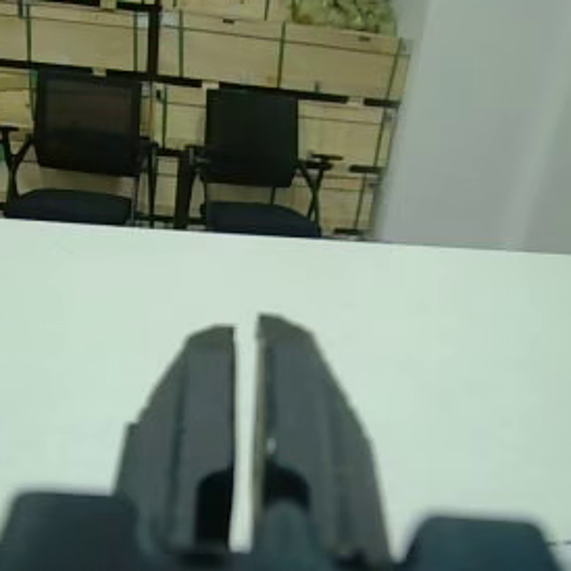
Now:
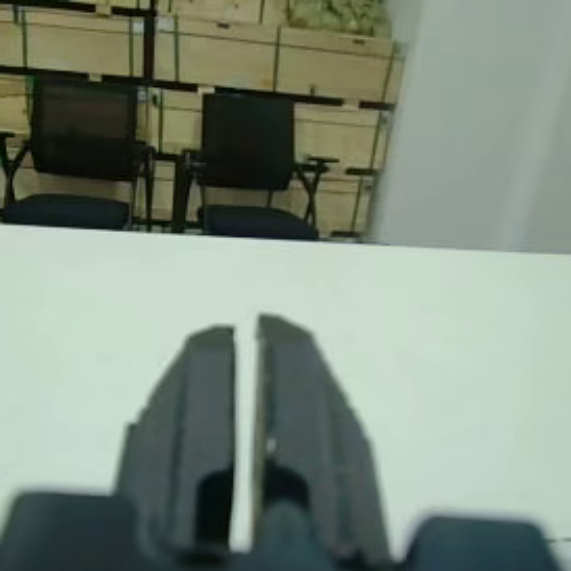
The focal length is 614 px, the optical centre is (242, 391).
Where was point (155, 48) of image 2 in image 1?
[159, 43]
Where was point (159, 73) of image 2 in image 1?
[163, 69]
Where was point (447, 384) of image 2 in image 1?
[448, 384]
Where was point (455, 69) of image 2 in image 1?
[460, 67]
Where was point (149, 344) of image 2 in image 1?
[149, 341]
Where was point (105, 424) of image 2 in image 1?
[104, 421]
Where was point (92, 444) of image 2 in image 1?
[92, 442]
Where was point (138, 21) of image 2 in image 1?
[143, 16]
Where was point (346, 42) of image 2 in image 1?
[352, 39]
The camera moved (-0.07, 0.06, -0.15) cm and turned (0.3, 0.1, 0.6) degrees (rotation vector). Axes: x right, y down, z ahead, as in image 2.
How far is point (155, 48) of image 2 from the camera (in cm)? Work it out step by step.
Match in image 1: (159, 43)
Lens distortion: small
With the camera's turn undone = (159, 43) rotated by (-0.3, -0.1, -0.6) degrees = (155, 48)
Parallax in x = 155 − 155 = 0 px, too small to triangulate
Estimated depth ≈ 289.5 cm
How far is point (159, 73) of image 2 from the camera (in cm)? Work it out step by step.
Match in image 1: (163, 69)
Lens distortion: small
With the camera's turn undone = (163, 69) rotated by (-0.3, -0.1, -0.6) degrees = (159, 74)
Parallax in y = 74 − 73 = 1 px, too small to triangulate
Estimated depth ≈ 293.7 cm
